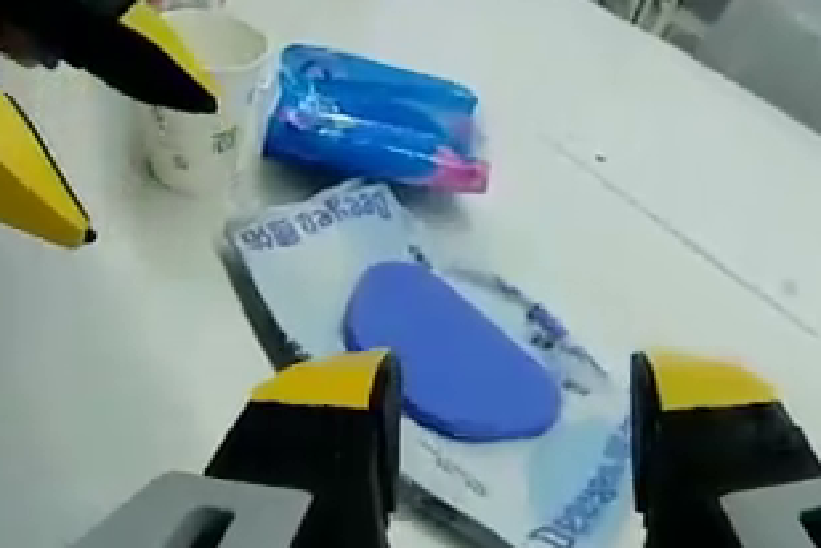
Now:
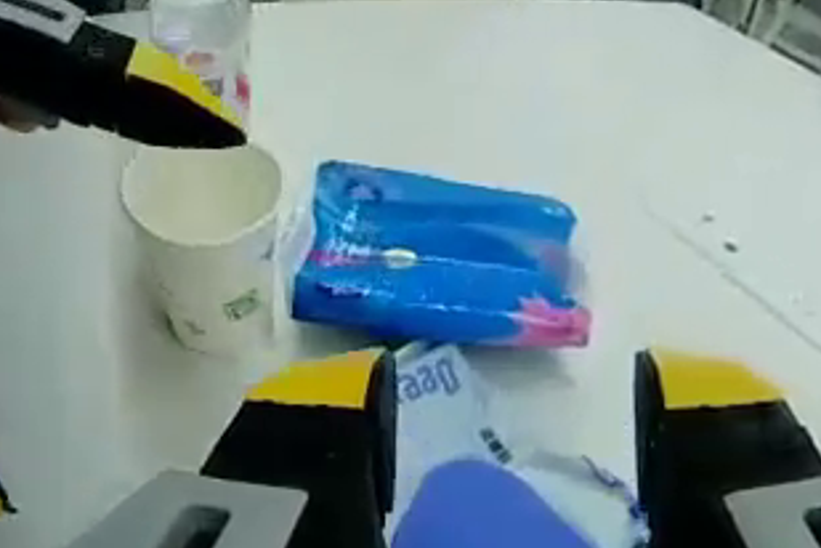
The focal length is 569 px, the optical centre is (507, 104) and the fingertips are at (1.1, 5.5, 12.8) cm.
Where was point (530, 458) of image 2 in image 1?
[448, 270]
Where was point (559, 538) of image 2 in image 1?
[477, 326]
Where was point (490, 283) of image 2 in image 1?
[412, 141]
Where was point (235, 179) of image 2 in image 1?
[232, 31]
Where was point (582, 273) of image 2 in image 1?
[481, 137]
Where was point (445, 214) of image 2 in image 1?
[380, 91]
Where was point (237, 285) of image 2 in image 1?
[224, 121]
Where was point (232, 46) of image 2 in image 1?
out of view
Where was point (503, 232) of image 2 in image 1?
[424, 107]
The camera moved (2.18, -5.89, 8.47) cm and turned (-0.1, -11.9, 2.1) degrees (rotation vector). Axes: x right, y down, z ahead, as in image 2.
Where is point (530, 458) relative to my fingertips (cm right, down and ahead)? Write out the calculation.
In image 1: (448, 270)
Lens distortion: too large to triangulate
Estimated depth ≈ 19.9 cm
Right of the camera ≈ 0.9 cm
Down from the camera ≈ 14.5 cm
Offset = (right, down, depth) - fingertips = (0.9, 14.5, 19.9) - (1.1, 5.5, 12.8) = (-0.2, 9.0, 7.1) cm
Is that point where the fingertips would close? no
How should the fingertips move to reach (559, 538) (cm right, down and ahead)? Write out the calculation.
In image 1: (477, 326)
Lens distortion: too large to triangulate
Estimated depth ≈ 16.5 cm
Right of the camera ≈ 1.9 cm
Down from the camera ≈ 16.1 cm
Offset = (right, down, depth) - fingertips = (1.9, 16.1, 16.5) - (1.1, 5.5, 12.8) = (0.8, 10.6, 3.7) cm
Is that point where the fingertips would close? no
